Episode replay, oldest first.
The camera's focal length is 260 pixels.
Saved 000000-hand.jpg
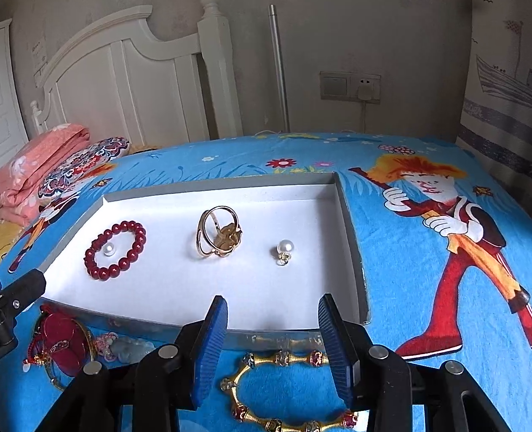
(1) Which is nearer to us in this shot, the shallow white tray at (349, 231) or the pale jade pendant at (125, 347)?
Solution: the pale jade pendant
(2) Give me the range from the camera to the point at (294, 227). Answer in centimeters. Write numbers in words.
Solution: twenty-three centimetres
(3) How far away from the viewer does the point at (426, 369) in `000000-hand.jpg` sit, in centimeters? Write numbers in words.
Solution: six centimetres
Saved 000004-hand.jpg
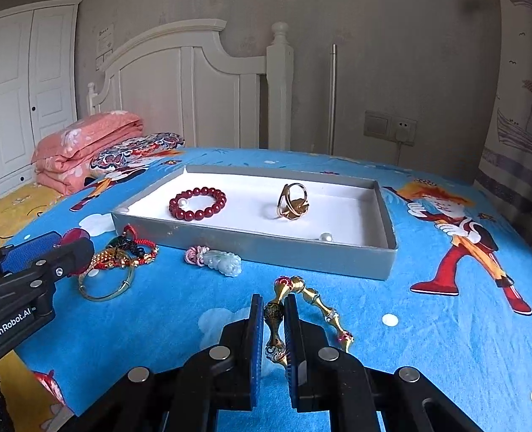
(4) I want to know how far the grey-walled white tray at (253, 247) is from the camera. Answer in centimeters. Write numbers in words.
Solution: twenty-two centimetres
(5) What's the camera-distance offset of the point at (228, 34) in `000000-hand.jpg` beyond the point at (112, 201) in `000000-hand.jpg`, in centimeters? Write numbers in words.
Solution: thirty-six centimetres
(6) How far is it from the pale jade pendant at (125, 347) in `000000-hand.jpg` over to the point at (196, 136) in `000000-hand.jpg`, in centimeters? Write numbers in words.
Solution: eighty-four centimetres
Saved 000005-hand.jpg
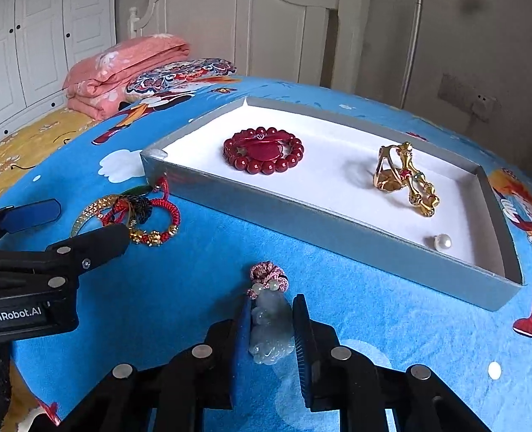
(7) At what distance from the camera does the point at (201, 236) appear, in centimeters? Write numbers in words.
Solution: seventeen centimetres
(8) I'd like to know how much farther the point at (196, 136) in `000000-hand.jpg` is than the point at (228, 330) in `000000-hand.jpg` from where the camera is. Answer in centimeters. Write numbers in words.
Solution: seventy-five centimetres
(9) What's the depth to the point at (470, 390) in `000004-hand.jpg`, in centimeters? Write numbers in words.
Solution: ten centimetres
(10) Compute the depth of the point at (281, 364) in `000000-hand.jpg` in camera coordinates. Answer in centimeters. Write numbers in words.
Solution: thirteen centimetres
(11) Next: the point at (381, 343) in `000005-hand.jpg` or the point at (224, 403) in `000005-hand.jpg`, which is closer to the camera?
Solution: the point at (224, 403) in `000005-hand.jpg`
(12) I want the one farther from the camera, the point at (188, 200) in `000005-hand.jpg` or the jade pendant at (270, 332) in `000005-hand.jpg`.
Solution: the point at (188, 200) in `000005-hand.jpg`
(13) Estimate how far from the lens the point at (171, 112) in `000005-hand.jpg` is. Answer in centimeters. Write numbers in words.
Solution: thirty-five centimetres
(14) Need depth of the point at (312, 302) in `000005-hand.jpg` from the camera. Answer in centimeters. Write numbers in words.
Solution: thirteen centimetres
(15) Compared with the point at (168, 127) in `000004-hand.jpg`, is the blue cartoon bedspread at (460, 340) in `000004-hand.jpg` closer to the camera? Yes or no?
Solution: yes
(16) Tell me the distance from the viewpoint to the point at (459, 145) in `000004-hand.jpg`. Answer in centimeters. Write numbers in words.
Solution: sixty-five centimetres
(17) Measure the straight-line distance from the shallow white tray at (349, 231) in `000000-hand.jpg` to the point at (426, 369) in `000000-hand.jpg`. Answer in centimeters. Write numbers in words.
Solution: thirteen centimetres
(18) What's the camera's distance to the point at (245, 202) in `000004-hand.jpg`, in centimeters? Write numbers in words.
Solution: thirty-four centimetres
